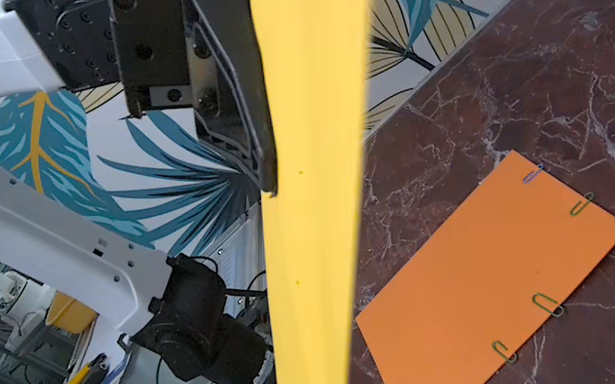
Could you estimate how far the spot at [235, 7] is from the camera? Give it in metres. No need to be exact.
0.18 m
Estimate the distance from the camera to the spot at [200, 220]. Give it in metres. No need to be exact.
0.86 m
From the spot at [383, 58], how far is the spot at [235, 7]? Give it in metres. No need to be exact.
0.59 m
Estimate depth: the spot at [383, 58]. Give it in metres. No need to be exact.
0.74 m
